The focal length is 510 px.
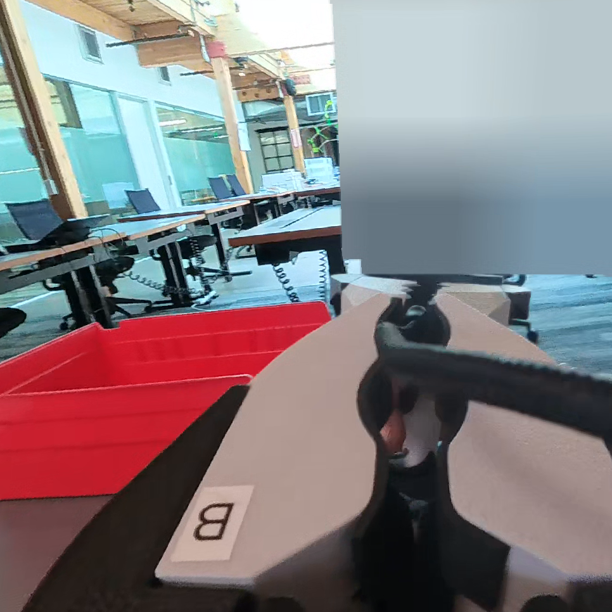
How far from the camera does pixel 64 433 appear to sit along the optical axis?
44.9 centimetres

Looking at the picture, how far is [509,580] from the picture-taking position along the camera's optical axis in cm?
6.0

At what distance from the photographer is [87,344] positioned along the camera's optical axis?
0.65 meters

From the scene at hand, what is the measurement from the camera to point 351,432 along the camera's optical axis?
0.272 ft

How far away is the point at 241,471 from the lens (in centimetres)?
8.0

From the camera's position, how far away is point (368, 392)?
92 millimetres

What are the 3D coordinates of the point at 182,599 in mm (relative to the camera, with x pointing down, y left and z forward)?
(36, 14, 64)

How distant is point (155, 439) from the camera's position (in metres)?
0.43

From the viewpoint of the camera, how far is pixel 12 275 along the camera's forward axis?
268.3cm

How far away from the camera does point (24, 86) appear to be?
4.67 metres

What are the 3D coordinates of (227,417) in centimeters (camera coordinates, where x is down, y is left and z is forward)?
(2.0, 1.2, 9.1)
